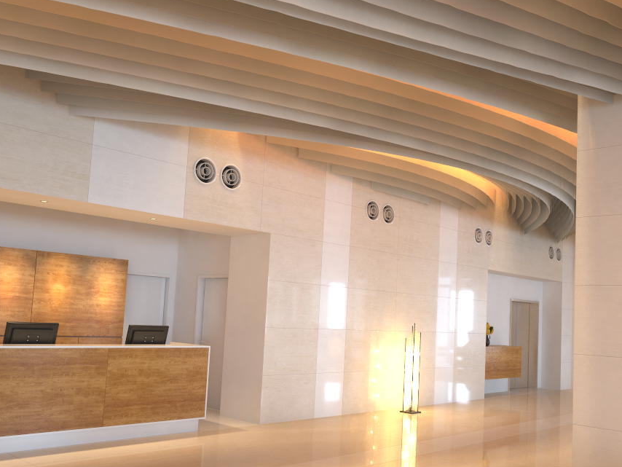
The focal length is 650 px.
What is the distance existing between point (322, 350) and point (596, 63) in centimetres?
577

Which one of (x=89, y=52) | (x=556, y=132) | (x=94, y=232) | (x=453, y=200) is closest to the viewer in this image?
(x=89, y=52)

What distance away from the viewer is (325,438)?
7.84m

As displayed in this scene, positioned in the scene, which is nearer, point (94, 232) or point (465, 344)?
point (94, 232)

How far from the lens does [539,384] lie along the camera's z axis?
50.2ft

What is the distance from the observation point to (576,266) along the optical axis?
18.9 ft

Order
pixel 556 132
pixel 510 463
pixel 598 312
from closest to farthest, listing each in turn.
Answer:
pixel 598 312 → pixel 510 463 → pixel 556 132

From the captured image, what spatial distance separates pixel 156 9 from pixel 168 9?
91mm

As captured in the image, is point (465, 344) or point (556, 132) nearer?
point (556, 132)

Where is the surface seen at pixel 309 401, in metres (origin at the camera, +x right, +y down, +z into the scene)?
(-0.02, 2.45, 9.32)

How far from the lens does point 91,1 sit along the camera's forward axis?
4599mm

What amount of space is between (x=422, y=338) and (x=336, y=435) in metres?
3.67

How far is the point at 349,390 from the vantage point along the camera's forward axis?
9909mm

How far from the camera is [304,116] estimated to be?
271 inches

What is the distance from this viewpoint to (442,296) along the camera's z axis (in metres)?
11.8

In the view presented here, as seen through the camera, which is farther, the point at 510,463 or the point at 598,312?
the point at 510,463

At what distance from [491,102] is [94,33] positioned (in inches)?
140

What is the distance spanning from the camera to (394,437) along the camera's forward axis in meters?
8.04

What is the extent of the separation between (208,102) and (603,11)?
3612 mm

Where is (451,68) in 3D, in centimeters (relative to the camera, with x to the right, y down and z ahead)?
(122, -143, 561)

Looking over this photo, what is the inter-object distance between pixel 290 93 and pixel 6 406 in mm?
4168

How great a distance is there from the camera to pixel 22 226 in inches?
366

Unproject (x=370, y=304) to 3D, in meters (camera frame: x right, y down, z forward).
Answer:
(0.96, 1.15, 10.36)
